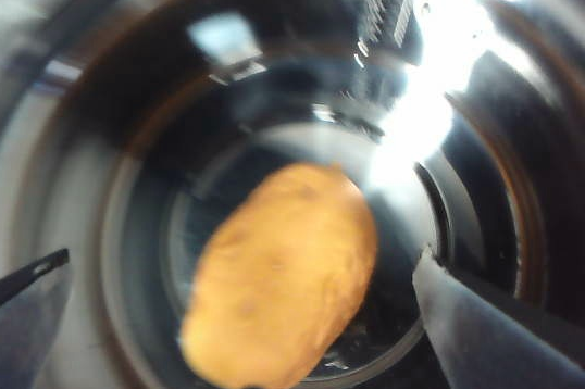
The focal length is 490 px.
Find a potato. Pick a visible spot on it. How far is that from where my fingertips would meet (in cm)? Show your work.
Where the fingertips would meet: pixel (245, 262), depth ~ 13.4 cm
Potato: pixel (284, 272), depth ~ 17.0 cm
Forward = object depth - fingertip depth = 17.0 - 13.4 = 3.6 cm
Right of the fingertips ~ 1.4 cm
Down from the fingertips ~ 1.0 cm
Straight-line distance = sqrt(forward**2 + right**2 + down**2) = sqrt(3.6**2 + 1.4**2 + 1.0**2) = 4.0 cm
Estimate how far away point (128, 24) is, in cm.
20.2
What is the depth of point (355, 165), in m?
0.247
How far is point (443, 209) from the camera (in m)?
0.231
